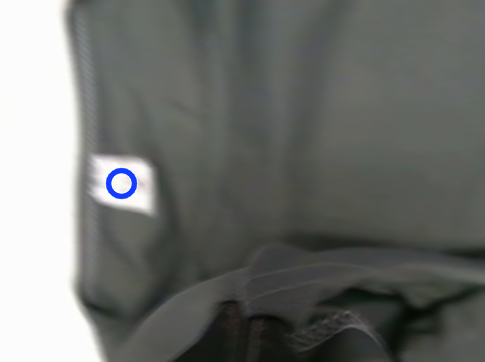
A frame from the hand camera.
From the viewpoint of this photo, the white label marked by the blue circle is 0.255 m away.
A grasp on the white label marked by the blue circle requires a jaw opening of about 0.030 m.
